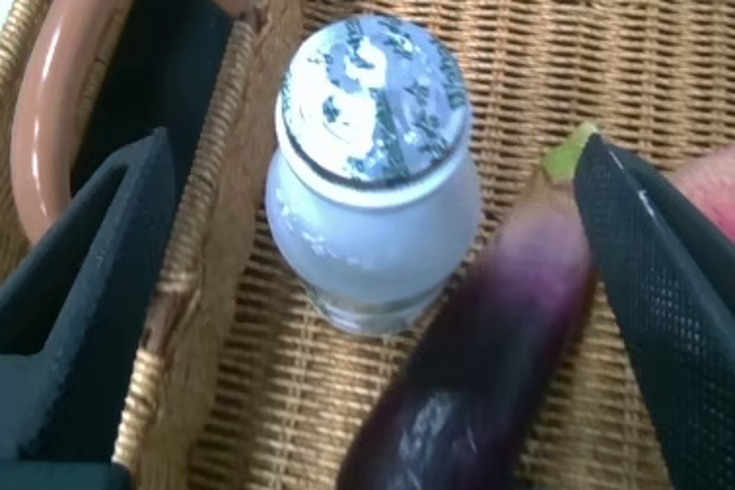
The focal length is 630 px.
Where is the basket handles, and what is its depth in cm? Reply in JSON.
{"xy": [53, 86], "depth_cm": 13.9}
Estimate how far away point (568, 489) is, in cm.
21.3
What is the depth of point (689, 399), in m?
0.09
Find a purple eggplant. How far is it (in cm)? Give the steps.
Position in the image: (487, 358)
Endpoints: (443, 309), (549, 381)
Size in the image = √((549 - 443)² + (381 - 309)²) = 128 px
True size ≈ 3.7 cm
Distance from the camera = focal length × true size / size in the image = 630 × 3.7 / 128 = 18.2 cm
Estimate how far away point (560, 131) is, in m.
0.26
